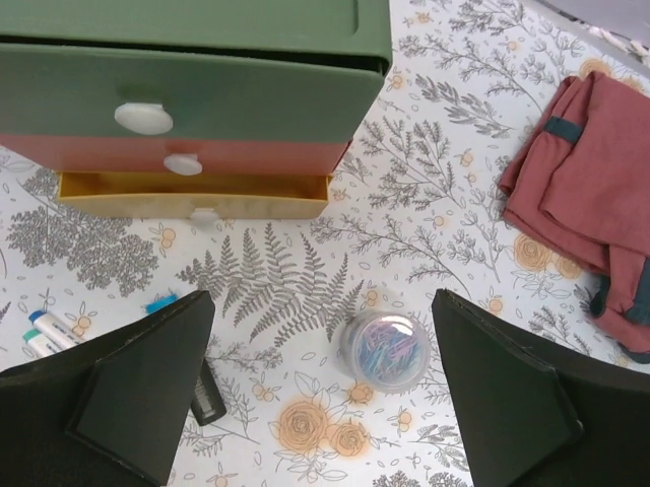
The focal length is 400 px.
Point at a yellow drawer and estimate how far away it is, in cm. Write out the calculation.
Pixel: (276, 202)
Edges: (59, 193), (327, 199)
Span in pixels = sqrt((327 - 59)^2 + (199 - 193)^2) = 268 px
Real span ≈ 18.2 cm
Distance = focal length * real span / span in pixels = 400 * 18.2 / 268 = 27.2 cm
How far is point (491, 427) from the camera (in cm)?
9.8
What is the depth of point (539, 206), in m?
0.367
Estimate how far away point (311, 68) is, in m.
0.138
